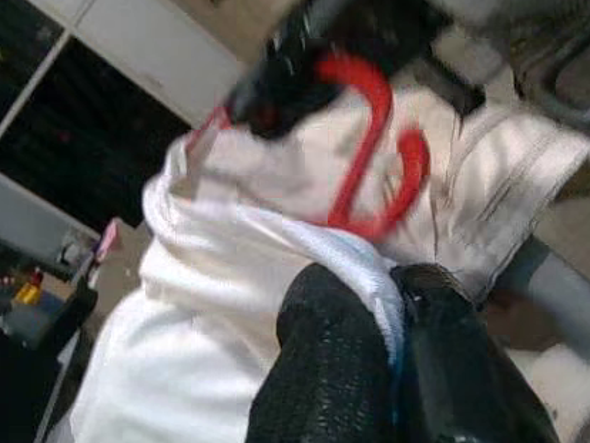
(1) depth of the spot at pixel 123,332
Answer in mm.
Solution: Estimated at 307 mm.
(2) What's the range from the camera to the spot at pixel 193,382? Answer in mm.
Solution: Roughly 271 mm from the viewpoint.
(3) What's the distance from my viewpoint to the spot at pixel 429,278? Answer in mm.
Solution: The camera is 77 mm from the spot at pixel 429,278.
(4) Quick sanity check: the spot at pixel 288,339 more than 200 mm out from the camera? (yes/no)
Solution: no
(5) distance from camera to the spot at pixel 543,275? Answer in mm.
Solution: 267 mm or so.
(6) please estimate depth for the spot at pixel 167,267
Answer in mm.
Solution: It's about 264 mm away.
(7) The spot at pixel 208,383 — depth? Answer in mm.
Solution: The camera is 267 mm from the spot at pixel 208,383.
